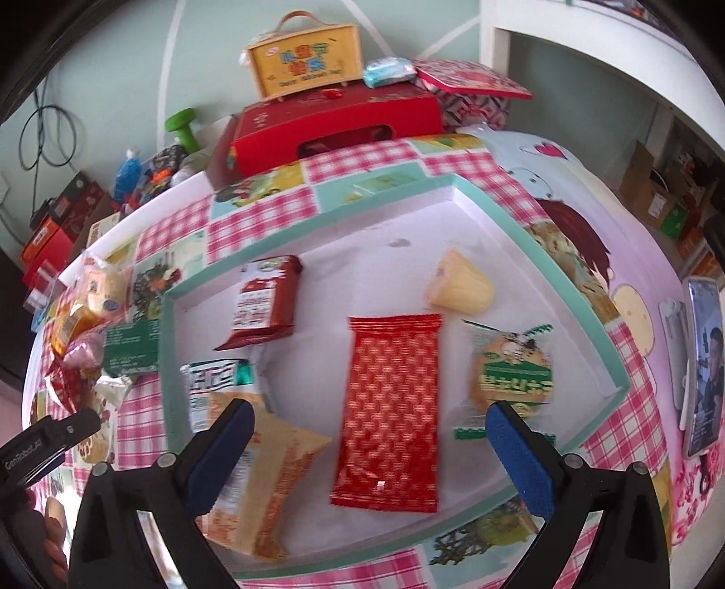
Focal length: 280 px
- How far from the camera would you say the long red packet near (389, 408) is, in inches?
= 6
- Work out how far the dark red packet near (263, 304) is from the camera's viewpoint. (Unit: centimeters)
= 18
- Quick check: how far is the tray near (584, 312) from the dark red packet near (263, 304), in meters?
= 0.22
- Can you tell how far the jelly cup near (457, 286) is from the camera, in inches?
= 7
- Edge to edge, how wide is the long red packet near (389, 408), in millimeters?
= 55
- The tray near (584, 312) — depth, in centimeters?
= 15
